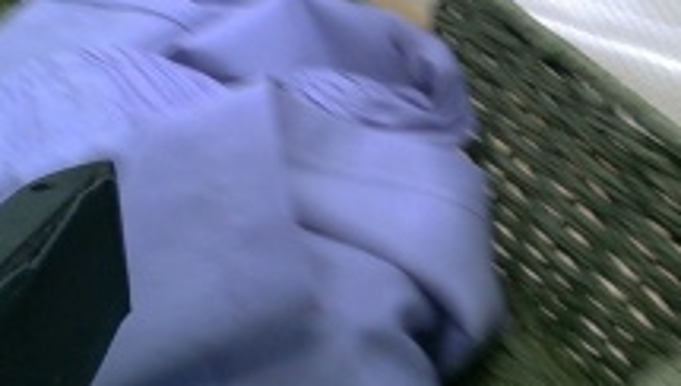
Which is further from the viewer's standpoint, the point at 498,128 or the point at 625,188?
the point at 498,128

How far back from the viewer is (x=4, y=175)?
0.18m

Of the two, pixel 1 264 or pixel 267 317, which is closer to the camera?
pixel 1 264

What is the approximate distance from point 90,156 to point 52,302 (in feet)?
0.36

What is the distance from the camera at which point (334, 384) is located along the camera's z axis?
0.587 ft

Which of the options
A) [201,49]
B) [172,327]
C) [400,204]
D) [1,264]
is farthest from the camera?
[201,49]

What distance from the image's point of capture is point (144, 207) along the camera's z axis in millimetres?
176

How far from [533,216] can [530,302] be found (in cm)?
3.9

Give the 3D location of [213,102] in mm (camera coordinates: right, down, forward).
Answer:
(-34, -25, 187)

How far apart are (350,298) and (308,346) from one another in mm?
18

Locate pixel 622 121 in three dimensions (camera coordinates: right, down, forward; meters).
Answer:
(0.078, -0.020, 0.189)

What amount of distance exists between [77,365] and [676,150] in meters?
0.15

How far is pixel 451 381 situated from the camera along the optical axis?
25.2cm

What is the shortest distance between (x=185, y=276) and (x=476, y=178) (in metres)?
0.12

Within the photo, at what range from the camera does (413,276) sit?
0.664 ft

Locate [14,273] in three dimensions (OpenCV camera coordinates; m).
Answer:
(-0.033, 0.008, 0.069)

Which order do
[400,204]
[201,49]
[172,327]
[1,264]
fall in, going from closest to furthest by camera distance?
[1,264]
[172,327]
[400,204]
[201,49]

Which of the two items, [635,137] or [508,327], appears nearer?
[635,137]

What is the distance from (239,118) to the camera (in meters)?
0.18

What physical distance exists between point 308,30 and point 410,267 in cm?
12.3

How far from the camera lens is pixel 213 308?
0.17 metres

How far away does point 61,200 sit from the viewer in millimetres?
81

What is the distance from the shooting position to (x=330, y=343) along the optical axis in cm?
18.0
